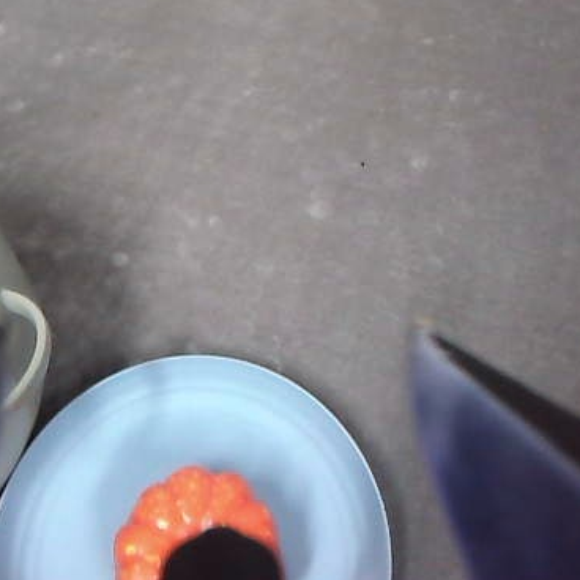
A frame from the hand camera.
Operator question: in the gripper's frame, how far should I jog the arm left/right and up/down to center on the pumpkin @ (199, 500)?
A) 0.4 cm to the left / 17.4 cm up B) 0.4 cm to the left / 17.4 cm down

B

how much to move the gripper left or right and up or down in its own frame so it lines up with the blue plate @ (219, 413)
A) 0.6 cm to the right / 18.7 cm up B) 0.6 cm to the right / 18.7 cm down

B

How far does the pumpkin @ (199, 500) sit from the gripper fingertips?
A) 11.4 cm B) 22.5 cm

B

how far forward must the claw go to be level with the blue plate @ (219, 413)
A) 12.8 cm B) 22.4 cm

B

